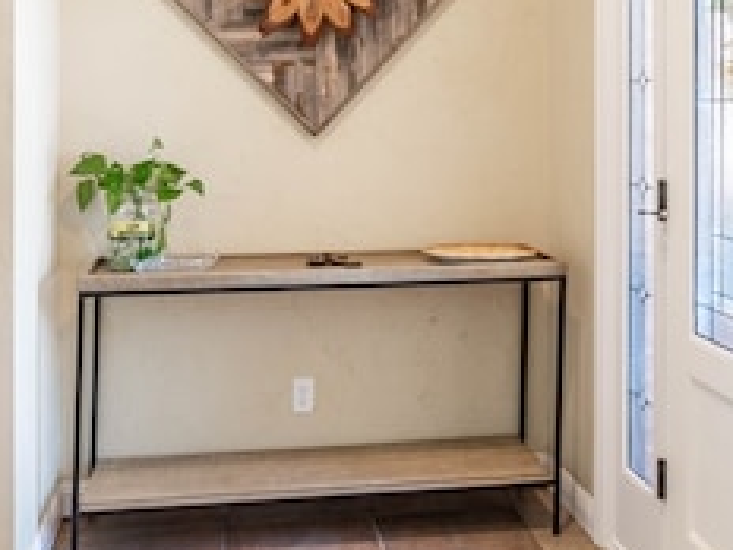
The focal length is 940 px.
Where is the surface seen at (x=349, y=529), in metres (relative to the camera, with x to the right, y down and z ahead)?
(-0.05, 0.80, 3.14)

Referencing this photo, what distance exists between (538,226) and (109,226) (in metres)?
1.45

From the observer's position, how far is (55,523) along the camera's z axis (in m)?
3.09

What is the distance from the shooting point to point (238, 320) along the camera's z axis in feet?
10.5

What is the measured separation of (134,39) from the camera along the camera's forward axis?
301 centimetres

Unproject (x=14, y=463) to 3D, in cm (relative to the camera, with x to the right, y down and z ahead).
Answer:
(-91, 47, 253)

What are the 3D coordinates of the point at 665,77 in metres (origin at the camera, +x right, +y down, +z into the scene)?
(0.77, -0.51, 2.35)

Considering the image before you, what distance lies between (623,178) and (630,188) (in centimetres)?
3

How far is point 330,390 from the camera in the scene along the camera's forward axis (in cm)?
327

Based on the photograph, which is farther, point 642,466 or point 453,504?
point 453,504

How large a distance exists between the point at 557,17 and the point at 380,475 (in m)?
1.61

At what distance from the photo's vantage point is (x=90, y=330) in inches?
124

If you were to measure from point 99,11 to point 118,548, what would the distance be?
168 cm

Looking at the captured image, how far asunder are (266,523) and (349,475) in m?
0.36

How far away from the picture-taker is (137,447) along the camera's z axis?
10.5ft

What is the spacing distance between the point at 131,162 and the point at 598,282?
5.01ft

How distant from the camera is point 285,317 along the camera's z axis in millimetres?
3210

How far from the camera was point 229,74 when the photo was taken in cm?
307

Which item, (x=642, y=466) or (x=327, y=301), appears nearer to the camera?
(x=642, y=466)

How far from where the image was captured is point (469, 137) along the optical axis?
321 cm
